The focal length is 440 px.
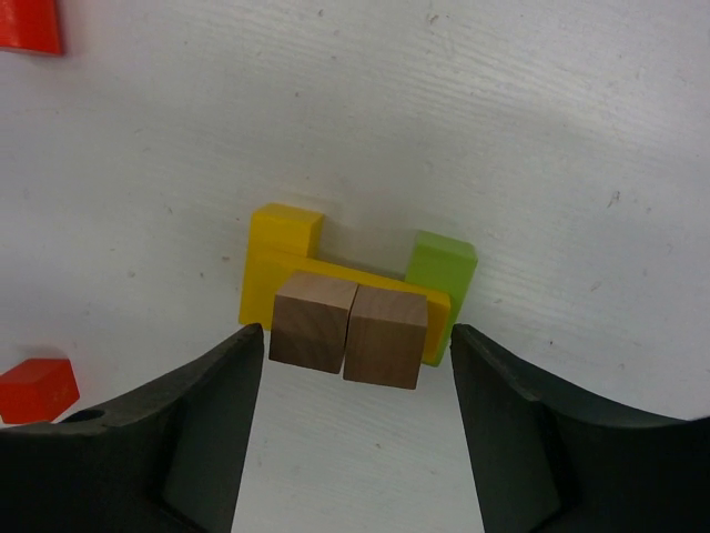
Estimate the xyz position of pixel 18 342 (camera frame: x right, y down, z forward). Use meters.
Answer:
(-0.179, 0.036, 0.223)

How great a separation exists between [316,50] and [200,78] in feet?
0.158

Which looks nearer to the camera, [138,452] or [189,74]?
[138,452]

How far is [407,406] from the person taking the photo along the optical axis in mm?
215

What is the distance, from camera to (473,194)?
18.0 centimetres

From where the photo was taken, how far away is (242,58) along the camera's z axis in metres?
0.172

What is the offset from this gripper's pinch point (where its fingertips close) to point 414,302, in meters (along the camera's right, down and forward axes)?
(0.019, -0.008, 0.002)

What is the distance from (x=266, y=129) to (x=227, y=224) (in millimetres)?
45

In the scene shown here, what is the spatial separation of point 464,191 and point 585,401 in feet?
0.377

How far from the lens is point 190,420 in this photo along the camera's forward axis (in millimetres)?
83

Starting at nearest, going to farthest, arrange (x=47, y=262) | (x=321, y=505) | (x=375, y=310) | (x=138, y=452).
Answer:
(x=138, y=452), (x=375, y=310), (x=47, y=262), (x=321, y=505)

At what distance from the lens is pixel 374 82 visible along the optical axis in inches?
6.71

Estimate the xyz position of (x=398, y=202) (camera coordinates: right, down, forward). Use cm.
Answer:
(1.5, -3.0, 18.4)

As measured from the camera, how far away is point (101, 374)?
223 millimetres

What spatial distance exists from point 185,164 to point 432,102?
0.107 meters

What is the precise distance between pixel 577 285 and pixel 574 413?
12.9 cm

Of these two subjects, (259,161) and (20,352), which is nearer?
(259,161)

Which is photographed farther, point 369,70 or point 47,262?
point 47,262

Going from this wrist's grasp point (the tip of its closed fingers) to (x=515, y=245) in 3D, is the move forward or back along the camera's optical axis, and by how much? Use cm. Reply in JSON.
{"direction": "forward", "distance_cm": 3.5}

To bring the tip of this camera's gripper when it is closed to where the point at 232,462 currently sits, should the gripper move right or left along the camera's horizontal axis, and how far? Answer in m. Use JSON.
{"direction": "left", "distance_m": 0.032}

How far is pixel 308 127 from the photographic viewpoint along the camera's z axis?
178 mm

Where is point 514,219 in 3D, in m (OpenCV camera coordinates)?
(0.062, -0.022, 0.181)

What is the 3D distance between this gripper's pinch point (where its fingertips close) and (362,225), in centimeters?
5.5

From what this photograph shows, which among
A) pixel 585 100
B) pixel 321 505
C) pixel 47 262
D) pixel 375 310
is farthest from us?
pixel 321 505

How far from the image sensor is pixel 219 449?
10.0cm

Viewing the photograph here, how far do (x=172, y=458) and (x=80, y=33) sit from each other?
177 mm

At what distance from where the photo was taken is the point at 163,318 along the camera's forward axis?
207 millimetres
